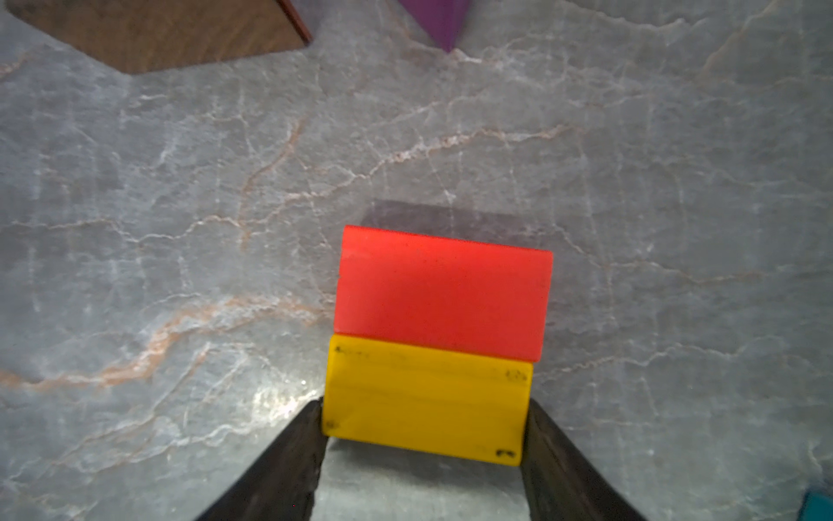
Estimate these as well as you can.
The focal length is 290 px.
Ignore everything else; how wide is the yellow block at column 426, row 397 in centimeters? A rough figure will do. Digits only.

3

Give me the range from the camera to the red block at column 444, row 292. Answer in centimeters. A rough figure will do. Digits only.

8

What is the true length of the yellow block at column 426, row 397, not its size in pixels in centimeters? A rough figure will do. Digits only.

6

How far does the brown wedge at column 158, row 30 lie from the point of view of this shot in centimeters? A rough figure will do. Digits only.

8

